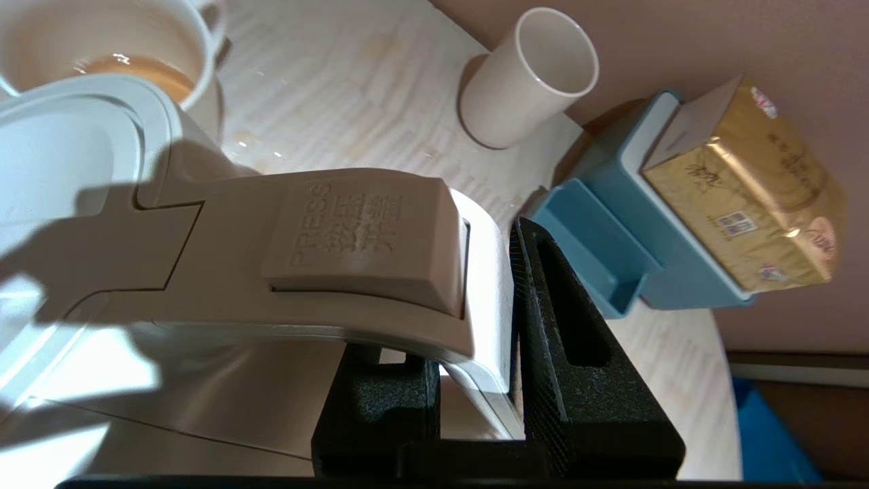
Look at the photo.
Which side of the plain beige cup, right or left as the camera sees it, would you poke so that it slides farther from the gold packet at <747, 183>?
right

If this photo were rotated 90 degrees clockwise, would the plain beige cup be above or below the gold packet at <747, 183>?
above

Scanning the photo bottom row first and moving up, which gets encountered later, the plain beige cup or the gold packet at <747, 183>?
the plain beige cup

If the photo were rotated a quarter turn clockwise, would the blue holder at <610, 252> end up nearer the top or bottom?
bottom

